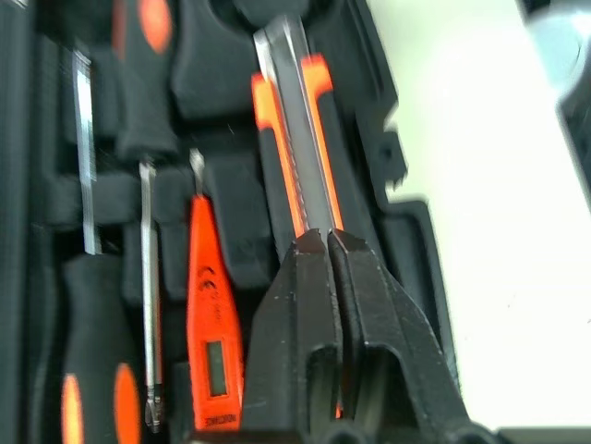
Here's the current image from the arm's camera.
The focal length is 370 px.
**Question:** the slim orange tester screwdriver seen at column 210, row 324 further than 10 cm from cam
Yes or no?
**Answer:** yes

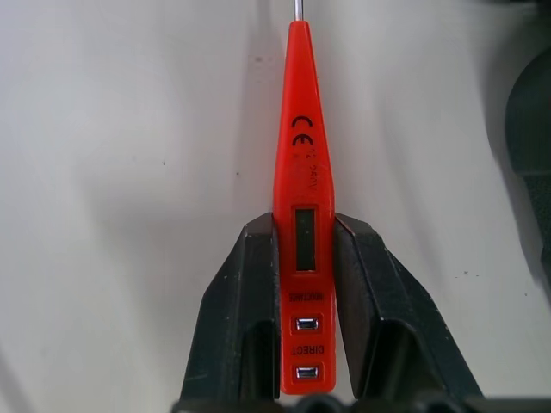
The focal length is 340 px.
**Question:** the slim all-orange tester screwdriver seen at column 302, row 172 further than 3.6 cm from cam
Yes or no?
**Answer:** yes

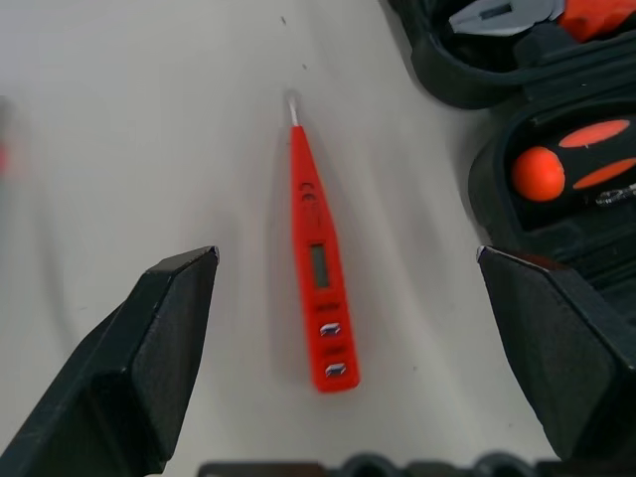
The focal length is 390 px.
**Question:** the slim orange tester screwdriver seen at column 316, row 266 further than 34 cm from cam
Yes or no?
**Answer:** no

